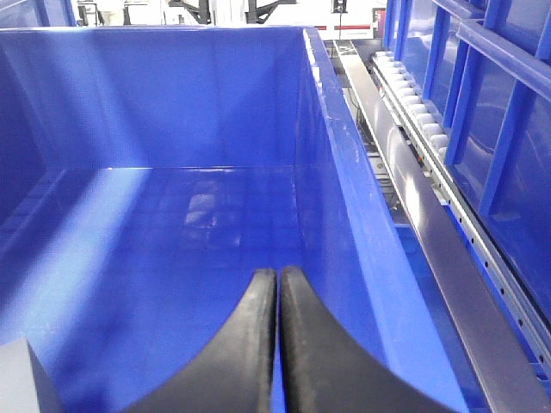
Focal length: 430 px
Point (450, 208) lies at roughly 0.500 meters from the camera.
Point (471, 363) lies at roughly 0.286 meters from the camera.
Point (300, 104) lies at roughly 0.438 meters from the camera.
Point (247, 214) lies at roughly 0.458 meters from the camera.
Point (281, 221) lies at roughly 0.446 meters from the camera.
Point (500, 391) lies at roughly 0.267 meters from the camera.
